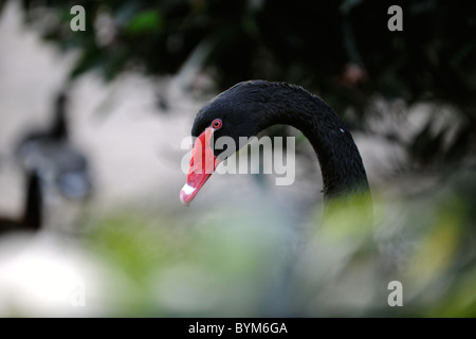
Find which of the point at (331, 252) and the black swan located at (269, 112) lies farther from the camera.
Answer: The black swan located at (269, 112)
Find which of the point at (409, 64) and the point at (233, 254) lies farther from the camera.
Answer: The point at (409, 64)
camera to the point at (171, 278) distance pls
Measure in mm.
Answer: 611 millimetres
Compute the norm of the vector from the black swan located at (269, 112) to the point at (409, 64). Measure in mm.
Answer: 401 millimetres
